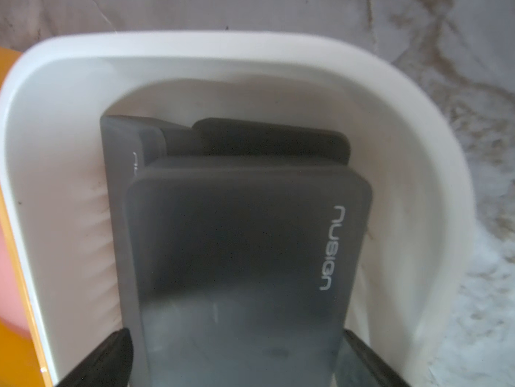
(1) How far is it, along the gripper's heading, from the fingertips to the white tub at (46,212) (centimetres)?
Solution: approx. 4.1 cm
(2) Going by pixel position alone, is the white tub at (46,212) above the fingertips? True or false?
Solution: true
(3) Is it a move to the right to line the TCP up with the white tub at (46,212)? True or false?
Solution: false
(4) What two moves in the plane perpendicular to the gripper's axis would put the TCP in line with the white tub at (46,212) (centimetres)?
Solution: 9.1 cm to the left, 3.1 cm up
